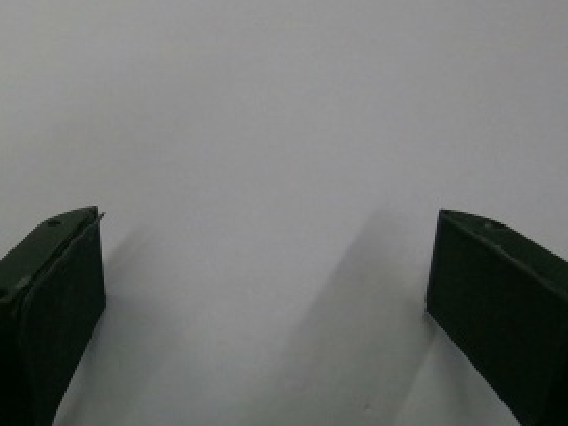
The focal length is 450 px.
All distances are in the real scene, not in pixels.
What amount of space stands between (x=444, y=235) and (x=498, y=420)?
0.043 m

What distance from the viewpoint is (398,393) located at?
101 mm

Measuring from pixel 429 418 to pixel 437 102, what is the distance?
92mm

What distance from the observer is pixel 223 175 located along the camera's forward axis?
0.121 metres

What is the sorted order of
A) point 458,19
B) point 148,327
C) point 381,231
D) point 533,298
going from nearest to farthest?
point 533,298 < point 148,327 < point 381,231 < point 458,19

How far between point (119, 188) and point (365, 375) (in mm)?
75

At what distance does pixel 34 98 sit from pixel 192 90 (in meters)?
0.047

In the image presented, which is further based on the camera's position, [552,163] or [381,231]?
[552,163]

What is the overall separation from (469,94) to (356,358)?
0.308 ft

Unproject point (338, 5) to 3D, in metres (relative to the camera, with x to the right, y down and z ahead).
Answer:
(0.019, -0.074, 0.163)

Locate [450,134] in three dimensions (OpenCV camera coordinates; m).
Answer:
(0.049, -0.023, 0.140)

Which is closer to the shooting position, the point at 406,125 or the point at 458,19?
the point at 406,125

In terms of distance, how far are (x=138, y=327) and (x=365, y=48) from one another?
114 millimetres

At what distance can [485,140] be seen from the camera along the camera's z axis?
141 mm

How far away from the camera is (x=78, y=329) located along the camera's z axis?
0.075m

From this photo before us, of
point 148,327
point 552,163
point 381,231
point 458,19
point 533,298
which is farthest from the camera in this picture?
point 458,19

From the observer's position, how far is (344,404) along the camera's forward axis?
98mm

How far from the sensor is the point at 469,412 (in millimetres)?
102

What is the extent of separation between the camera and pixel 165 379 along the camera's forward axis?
0.308 ft

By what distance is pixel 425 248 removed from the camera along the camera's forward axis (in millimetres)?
120

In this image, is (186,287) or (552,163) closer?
(186,287)

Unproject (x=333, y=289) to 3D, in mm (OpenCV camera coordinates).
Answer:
(12, 18, 110)

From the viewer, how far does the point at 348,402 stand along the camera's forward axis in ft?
0.323
